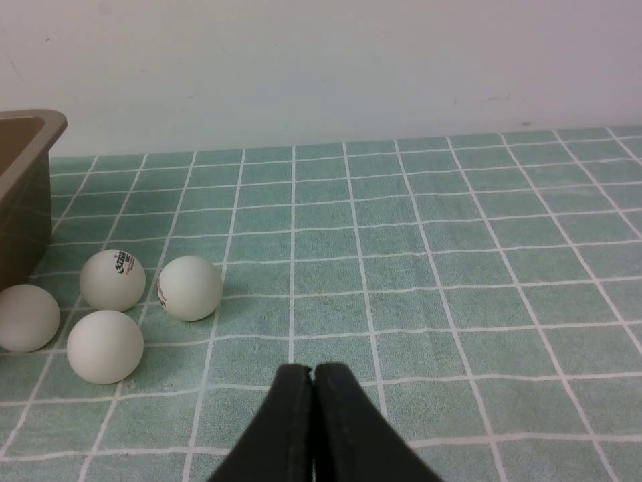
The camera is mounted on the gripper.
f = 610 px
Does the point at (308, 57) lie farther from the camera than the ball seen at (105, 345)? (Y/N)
Y
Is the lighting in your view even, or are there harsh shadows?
The lighting is soft and fairly even, with no harsh shadows.
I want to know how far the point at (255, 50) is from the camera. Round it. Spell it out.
fifty-five centimetres
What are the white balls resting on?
A green surface with a pale grid
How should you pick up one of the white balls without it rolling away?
Centre your fingers on either side of the ball and close them slowly and gently.
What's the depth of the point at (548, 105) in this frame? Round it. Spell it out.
fifty-nine centimetres
